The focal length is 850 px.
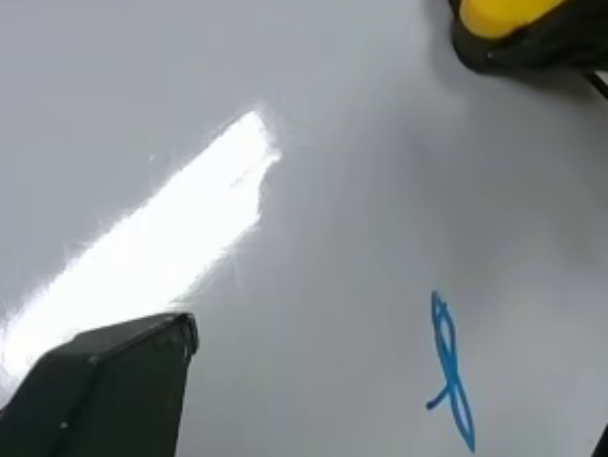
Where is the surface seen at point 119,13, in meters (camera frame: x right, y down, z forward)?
(-0.042, -0.049, 0.206)

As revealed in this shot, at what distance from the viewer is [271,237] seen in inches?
7.78

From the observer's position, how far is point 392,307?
0.20m

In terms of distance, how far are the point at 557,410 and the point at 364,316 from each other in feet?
0.20

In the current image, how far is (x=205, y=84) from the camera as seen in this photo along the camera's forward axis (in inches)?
8.18

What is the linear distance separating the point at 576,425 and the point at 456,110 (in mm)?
93

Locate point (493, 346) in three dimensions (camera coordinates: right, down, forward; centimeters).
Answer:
(4.9, 3.1, 21.4)

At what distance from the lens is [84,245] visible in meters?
0.18

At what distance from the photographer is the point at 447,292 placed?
21.4 centimetres

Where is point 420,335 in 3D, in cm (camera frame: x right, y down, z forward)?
(2.9, 2.6, 20.6)

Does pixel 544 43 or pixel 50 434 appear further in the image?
pixel 544 43

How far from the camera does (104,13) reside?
0.20m

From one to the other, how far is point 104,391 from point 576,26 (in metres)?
0.19

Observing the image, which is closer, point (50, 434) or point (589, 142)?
point (50, 434)

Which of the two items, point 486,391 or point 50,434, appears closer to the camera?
point 50,434

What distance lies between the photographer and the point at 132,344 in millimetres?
85

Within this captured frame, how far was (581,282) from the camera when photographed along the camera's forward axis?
9.26 inches

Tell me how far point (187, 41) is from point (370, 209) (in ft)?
0.20

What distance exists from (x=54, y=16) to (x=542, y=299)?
0.14 metres

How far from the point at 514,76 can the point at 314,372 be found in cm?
11.9

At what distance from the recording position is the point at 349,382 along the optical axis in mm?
193
